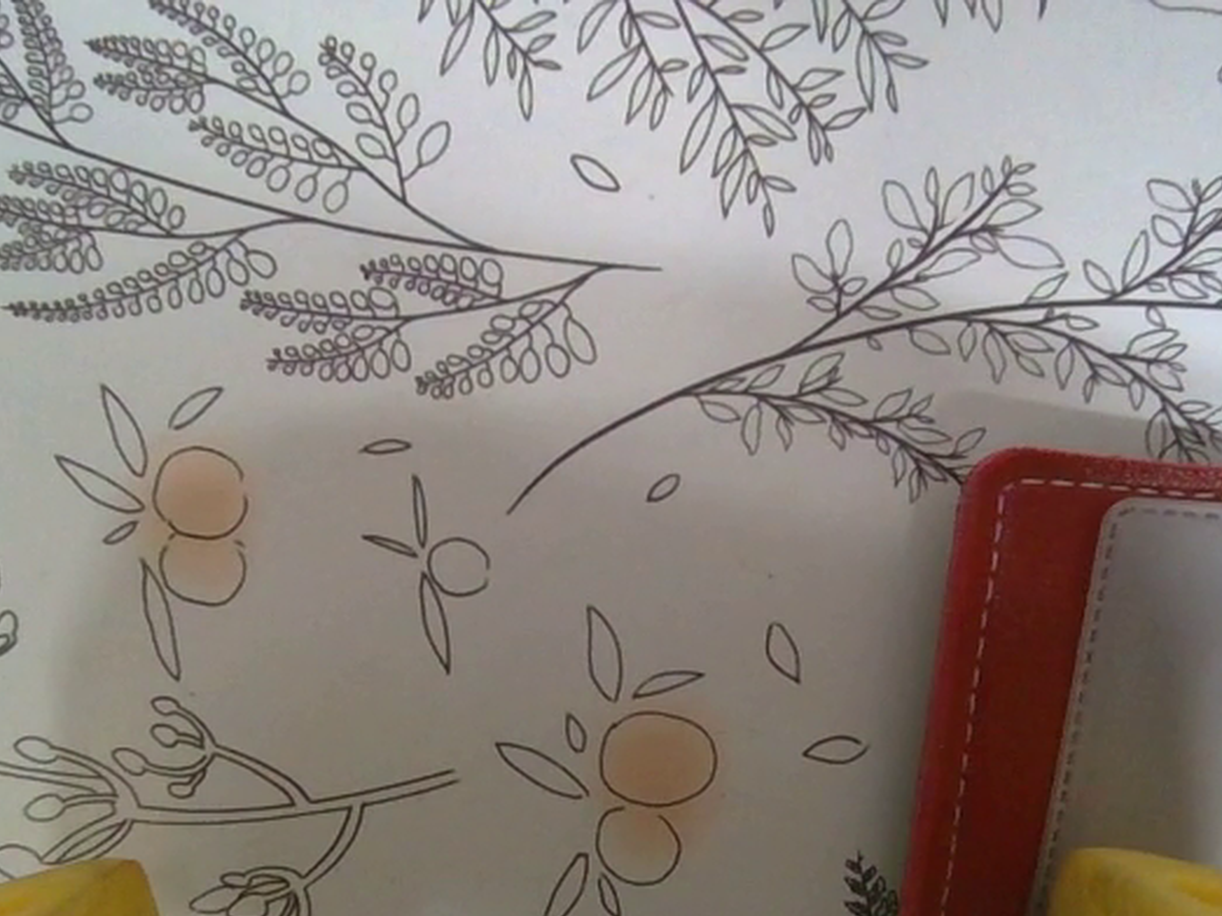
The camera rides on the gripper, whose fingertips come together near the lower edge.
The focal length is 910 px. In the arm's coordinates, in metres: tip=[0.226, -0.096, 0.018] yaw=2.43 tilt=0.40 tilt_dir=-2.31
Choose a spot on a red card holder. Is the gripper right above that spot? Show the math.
Red card holder: at (1033, 508)
Spot straight below the gripper: (603, 866)
Offset right in the picture ≈ 0.044 m
Offset up in the picture ≈ 0.039 m
Picture right, in the arm's axes = (cos(yaw), sin(yaw)) = (cos(2.43), sin(2.43)) = (-0.757, 0.653)
Picture up, in the arm's axes = (-sin(yaw), cos(yaw)) = (-0.653, -0.757)
Move = offset right × picture right + offset up × picture up = 0.044 × (-0.757, 0.653) + 0.039 × (-0.653, -0.757) = (-0.059, -0.001) m
Target = tip + move = (0.226, -0.096) + (-0.059, -0.001) = (0.167, -0.097) m
Distance to move = √((-0.059)² + (-0.001)²) = 0.059 m
Lined up (within 0.02 m)? 0.059 ≥ 0.02, so no
